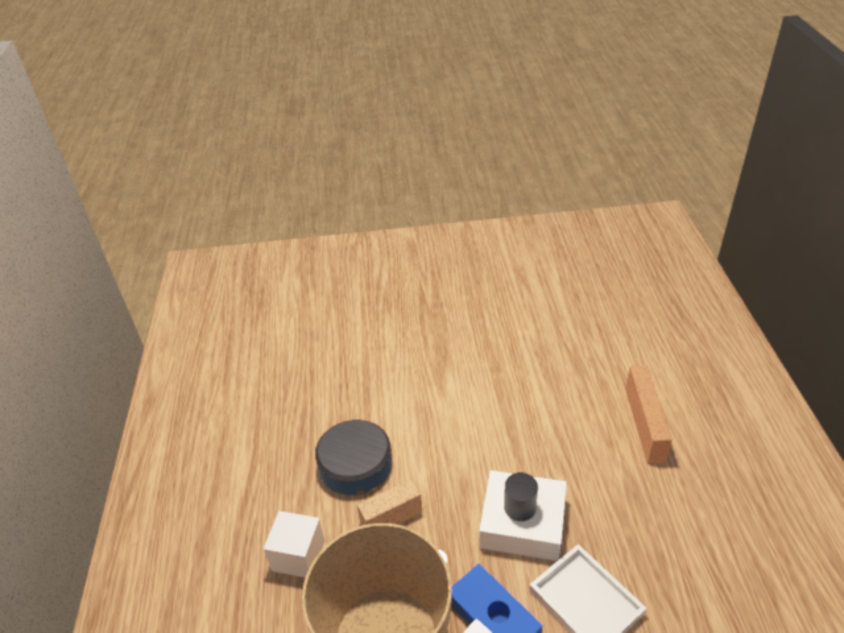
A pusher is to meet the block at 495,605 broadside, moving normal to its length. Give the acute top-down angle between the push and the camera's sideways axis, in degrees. 38°
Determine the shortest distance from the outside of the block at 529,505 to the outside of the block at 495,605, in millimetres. 29mm
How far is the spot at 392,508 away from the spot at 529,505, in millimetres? 141mm
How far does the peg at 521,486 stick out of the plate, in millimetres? 37mm
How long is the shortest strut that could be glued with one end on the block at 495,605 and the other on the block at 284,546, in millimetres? 139mm
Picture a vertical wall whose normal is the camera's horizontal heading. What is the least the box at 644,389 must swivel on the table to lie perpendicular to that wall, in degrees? 2°
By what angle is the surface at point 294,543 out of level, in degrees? 0°
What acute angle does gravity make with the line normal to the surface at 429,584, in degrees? 77°
